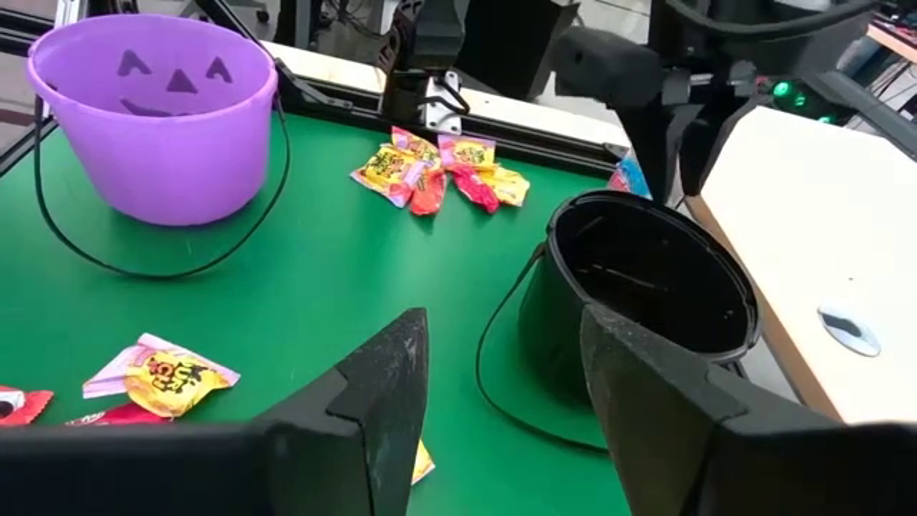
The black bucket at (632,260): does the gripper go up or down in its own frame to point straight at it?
Shift down.

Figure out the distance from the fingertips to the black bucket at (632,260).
Estimated at 38.9 centimeters.

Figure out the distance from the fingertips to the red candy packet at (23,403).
Estimated at 34.7 centimeters.

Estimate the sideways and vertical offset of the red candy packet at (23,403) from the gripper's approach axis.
Go 28.5 centimeters left and 13.5 centimeters down.

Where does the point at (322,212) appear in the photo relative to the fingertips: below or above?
In the photo, the point at (322,212) is above the fingertips.

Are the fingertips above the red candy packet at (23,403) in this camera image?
Yes.

